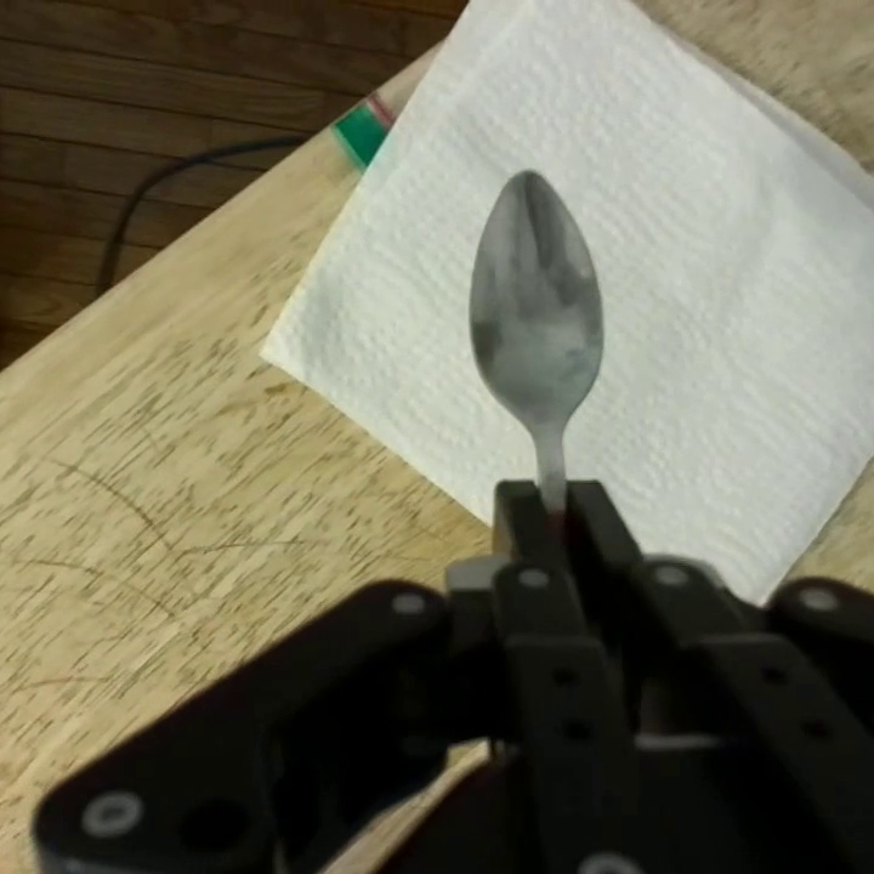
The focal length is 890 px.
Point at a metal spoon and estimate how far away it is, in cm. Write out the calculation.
Pixel: (537, 307)
Endpoints: (472, 342), (602, 342)
Span in the image = 602 − 472 = 130 px
Actual span ≈ 2.5 cm
Depth = focal length × actual span / span in the image = 890 × 2.5 / 130 = 17.1 cm
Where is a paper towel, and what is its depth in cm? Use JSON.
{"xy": [784, 317], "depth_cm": 26.9}
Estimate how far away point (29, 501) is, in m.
0.249
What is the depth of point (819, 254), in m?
0.270
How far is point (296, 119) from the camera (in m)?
1.107
